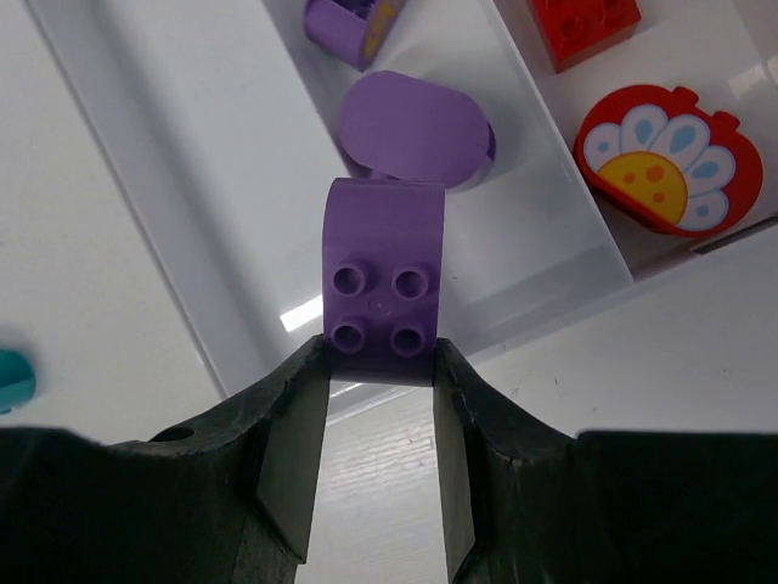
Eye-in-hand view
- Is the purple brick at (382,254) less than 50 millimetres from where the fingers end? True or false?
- true
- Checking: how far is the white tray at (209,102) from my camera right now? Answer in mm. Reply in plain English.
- Looks like 249 millimetres.
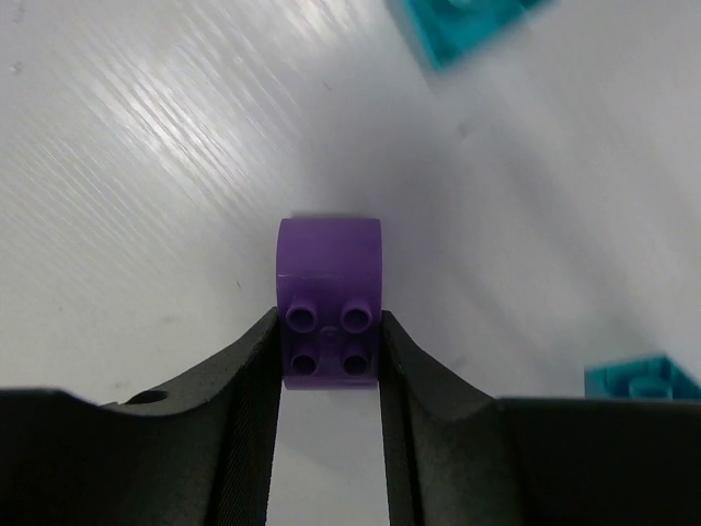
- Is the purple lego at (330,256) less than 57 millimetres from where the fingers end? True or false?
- true
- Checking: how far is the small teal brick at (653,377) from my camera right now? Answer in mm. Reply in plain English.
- Looks like 156 millimetres.
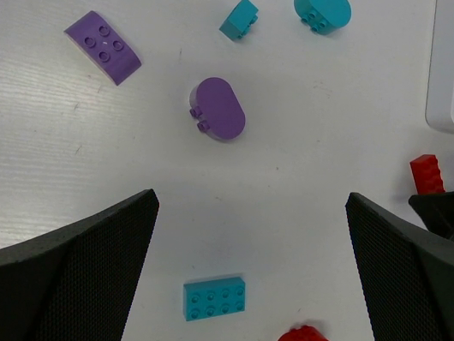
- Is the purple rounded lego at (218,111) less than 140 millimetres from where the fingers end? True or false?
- false
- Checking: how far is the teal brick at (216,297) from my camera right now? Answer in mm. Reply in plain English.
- Looks like 344 millimetres.
